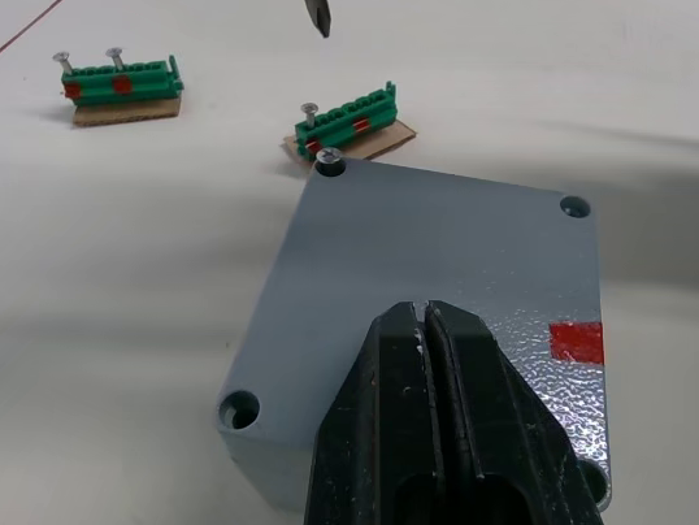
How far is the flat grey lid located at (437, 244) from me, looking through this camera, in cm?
Roughly 11.9 cm.
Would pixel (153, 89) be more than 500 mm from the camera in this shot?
No.
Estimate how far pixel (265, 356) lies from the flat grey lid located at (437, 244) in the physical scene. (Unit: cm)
Roughly 4.7 cm.
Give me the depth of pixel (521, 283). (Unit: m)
Roughly 0.112 m.
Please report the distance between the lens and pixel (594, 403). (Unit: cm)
Roughly 9.3 cm.
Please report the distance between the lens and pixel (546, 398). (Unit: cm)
Roughly 9.3 cm.
